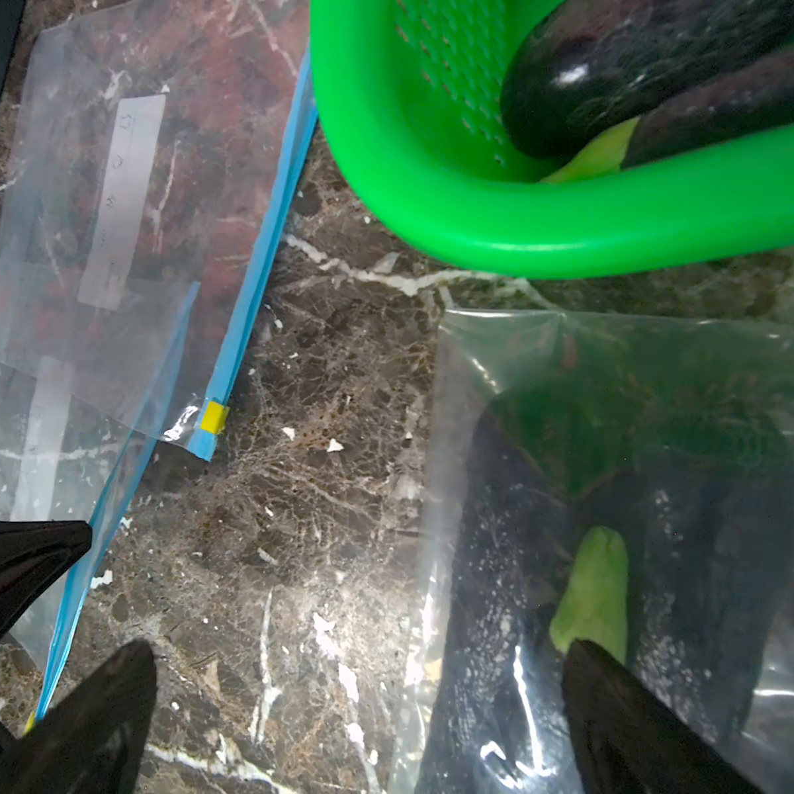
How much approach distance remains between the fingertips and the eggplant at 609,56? 96 mm
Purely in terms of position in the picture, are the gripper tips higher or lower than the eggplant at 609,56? lower
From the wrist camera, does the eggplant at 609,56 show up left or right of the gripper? right
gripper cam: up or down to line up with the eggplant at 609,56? up
